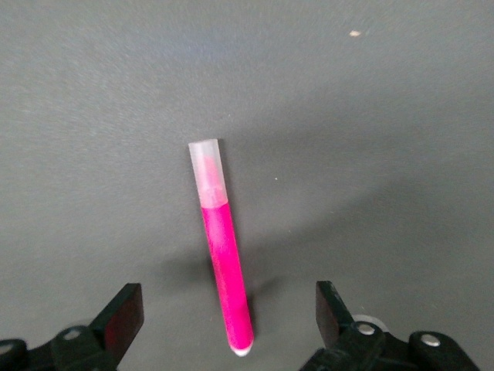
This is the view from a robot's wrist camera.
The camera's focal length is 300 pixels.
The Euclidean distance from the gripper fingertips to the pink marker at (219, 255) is 2.6 centimetres.
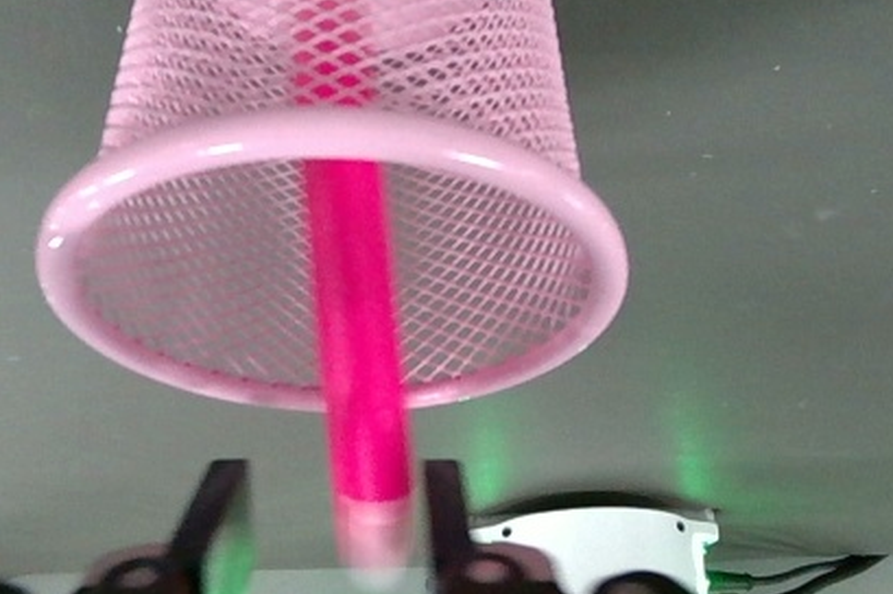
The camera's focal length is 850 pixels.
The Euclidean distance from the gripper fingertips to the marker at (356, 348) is 5.6 centimetres.
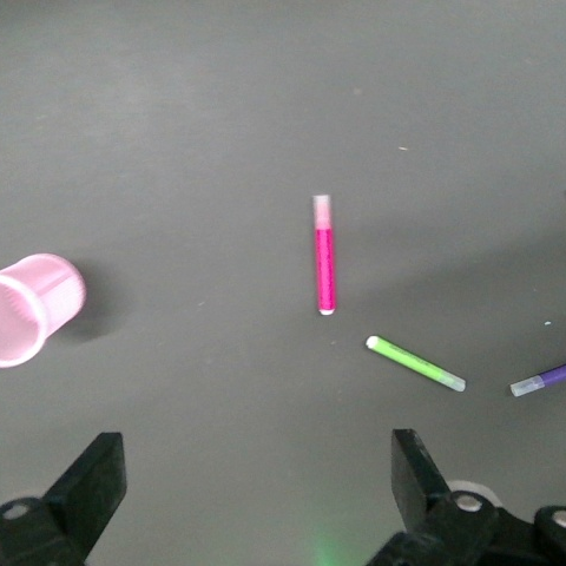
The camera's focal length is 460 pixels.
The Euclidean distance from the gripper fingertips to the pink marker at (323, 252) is 34.8 centimetres.
